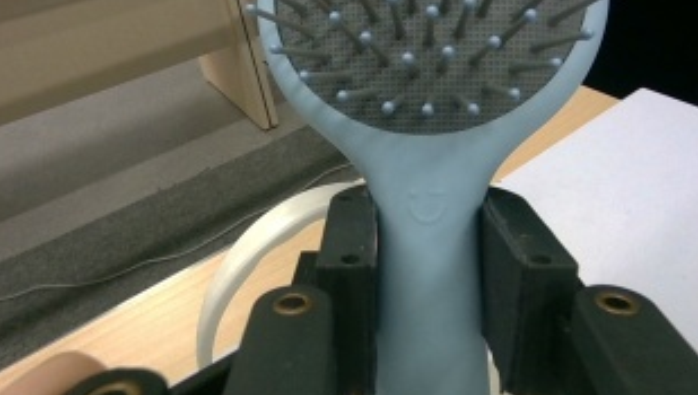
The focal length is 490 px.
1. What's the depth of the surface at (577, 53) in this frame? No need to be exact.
Relative to the camera, the surface at (577, 53) sits at a depth of 0.09 m.
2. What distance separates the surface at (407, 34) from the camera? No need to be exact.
From the look of it, the surface at (407, 34) is 0.09 m from the camera.
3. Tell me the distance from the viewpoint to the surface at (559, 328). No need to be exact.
Looking through the camera, the surface at (559, 328) is about 0.07 m away.
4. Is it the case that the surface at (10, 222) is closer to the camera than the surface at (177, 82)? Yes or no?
Yes.
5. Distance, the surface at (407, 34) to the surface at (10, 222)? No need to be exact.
The straight-line distance between the surface at (407, 34) and the surface at (10, 222) is 1.77 m.
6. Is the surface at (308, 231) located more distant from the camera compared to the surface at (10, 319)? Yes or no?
No.
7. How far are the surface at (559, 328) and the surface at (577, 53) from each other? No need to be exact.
The straight-line distance between the surface at (559, 328) and the surface at (577, 53) is 0.05 m.
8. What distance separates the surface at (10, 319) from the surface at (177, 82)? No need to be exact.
As the crow flies, the surface at (10, 319) to the surface at (177, 82) is 1.18 m.
